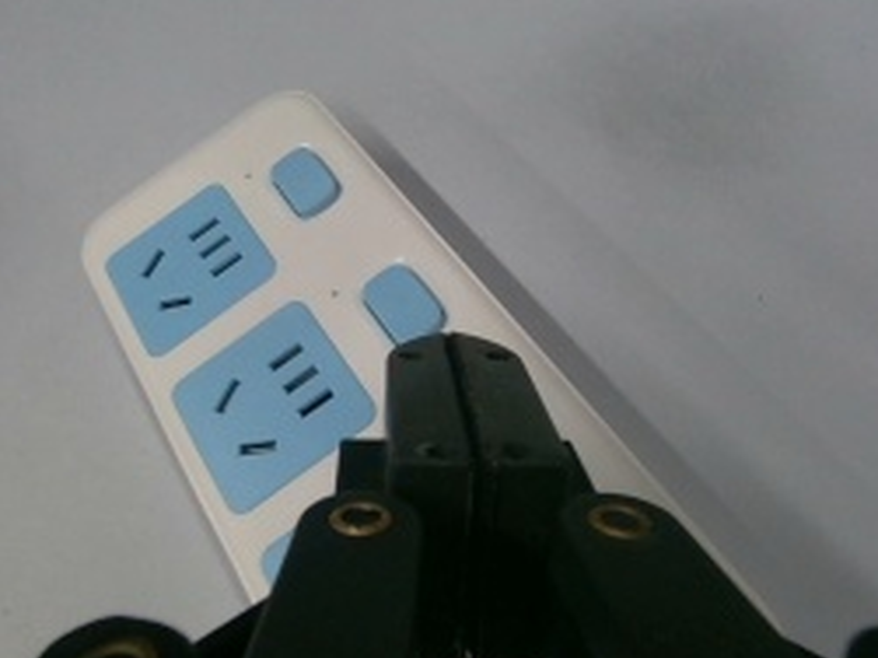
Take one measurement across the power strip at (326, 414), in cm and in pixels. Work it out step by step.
Actual span ~ 6.9 cm
Edges: (211, 516), (477, 283)
Span in the image = sqrt((477 - 211)**2 + (516 - 283)**2) = 354 px
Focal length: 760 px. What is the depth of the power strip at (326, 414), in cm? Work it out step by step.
Depth = focal length * actual span / span in the image = 760 * 6.9 / 354 = 14.8 cm
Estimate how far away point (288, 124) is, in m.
0.184
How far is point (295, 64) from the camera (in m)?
0.236
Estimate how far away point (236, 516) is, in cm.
14.5
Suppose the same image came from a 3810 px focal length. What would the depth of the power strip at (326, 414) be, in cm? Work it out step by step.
Depth = focal length * actual span / span in the image = 3810 * 6.9 / 354 = 74.3 cm
